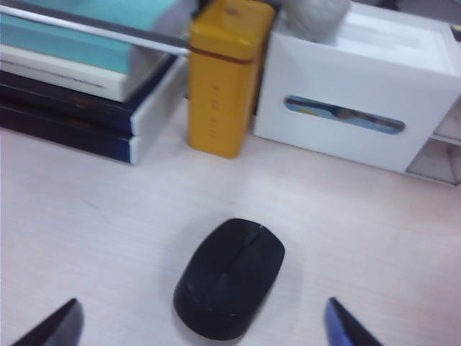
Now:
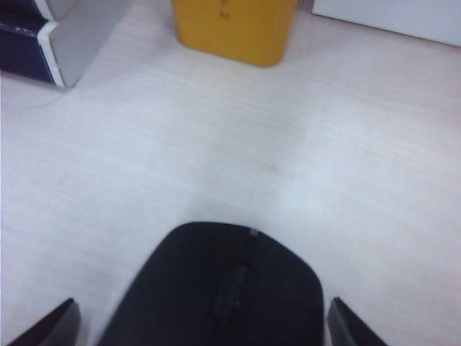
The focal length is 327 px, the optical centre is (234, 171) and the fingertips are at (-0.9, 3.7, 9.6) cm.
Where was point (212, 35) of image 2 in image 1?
[206, 144]
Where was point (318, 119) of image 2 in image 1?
[254, 182]
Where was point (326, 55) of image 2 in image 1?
[259, 154]
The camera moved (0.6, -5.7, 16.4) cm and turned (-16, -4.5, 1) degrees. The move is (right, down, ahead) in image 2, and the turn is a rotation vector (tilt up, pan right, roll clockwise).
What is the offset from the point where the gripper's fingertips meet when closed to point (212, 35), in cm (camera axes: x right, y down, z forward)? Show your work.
Match in image 1: (206, 144)
Lens distortion: small, but the shift is too small to rely on once the turn is undone
Depth ≈ 16.0 cm
Right of the camera = (x − centre x) × depth / focal length = (212 − 234) × 16.0 / 327 = -1.1 cm
Down from the camera = (y − centre y) × depth / focal length = (35 − 171) × 16.0 / 327 = -6.7 cm
Offset = (right, down, depth) − fingertips = (-1.1, -6.7, 16.0) − (-0.9, 3.7, 9.6) = (-0.2, -10.4, 6.4) cm
Is that point where the fingertips would close? no
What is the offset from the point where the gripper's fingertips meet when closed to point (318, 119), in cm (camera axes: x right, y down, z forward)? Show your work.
Match in image 1: (254, 182)
Lens distortion: small
With the camera's turn undone = (254, 182) rotated by (16, 4.5, -1) degrees = (281, 88)
Disparity in x = 281 − 318 = -37 px
Pixels from centre = 281 − 234 = 47 px
Depth = (focal length × move right − pixels from centre × move ahead) / disparity = (327 × 0.6 − 47 × 16.4) / (-37) = (196.2 − 770.8) / (-37) = -574.6 / (-37) = 15.5 cm
Right of the camera = (x − centre x) × depth / focal length = (318 − 234) × 15.5 / 327 = 4.0 cm
Down from the camera = (y − centre y) × depth / focal length = (119 − 171) × 15.5 / 327 = -2.5 cm
Offset = (right, down, depth) − fingertips = (4.0, -2.5, 15.5) − (-0.9, 3.7, 9.6) = (4.9, -6.2, 5.9) cm
Is that point where the fingertips would close? no
